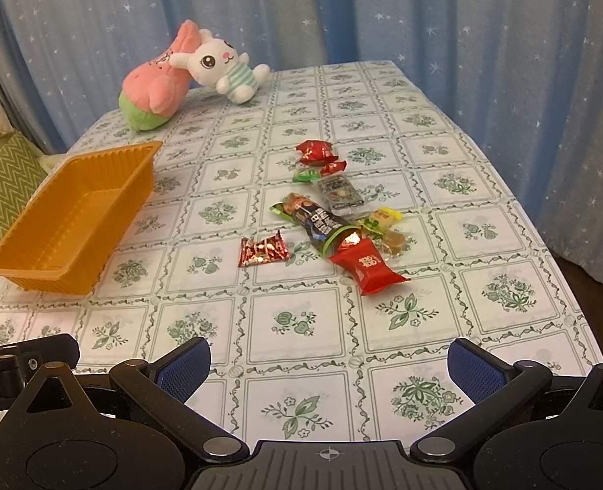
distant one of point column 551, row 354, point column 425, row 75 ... Point column 425, row 75
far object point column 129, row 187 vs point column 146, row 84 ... Point column 146, row 84
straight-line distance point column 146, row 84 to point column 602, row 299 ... 1591 millimeters
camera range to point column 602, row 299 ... 1031 millimeters
